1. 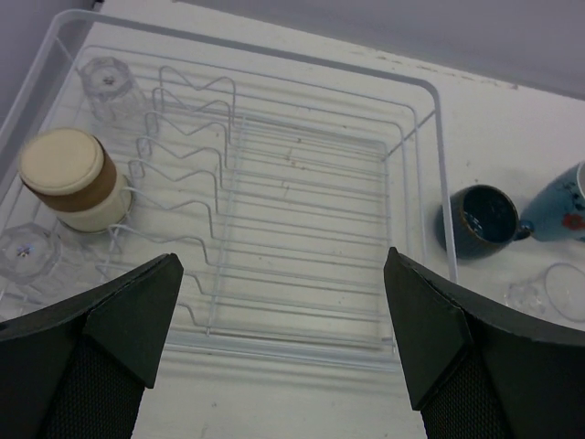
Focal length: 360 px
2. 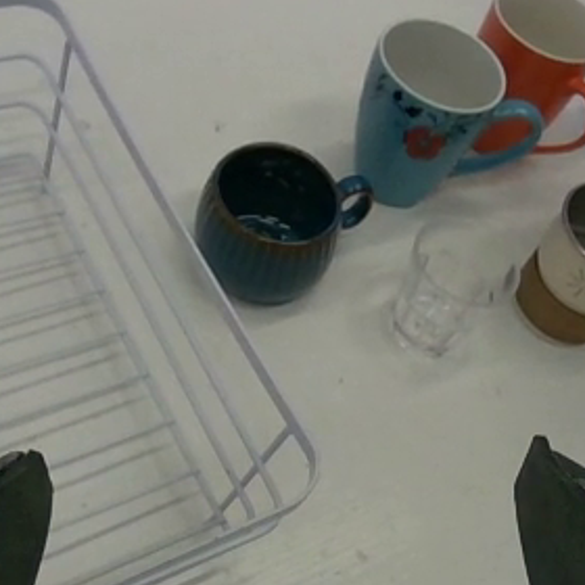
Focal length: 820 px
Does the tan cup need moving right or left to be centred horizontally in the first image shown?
right
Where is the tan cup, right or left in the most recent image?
right
